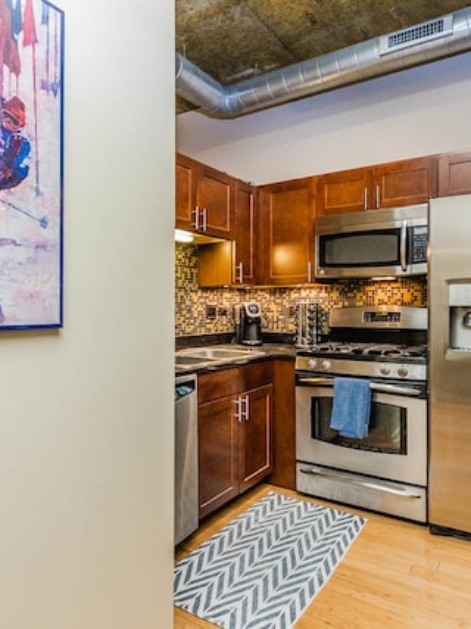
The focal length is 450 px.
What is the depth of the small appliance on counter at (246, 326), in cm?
380.7
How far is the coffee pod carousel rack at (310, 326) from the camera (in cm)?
346.9
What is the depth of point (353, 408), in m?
2.721
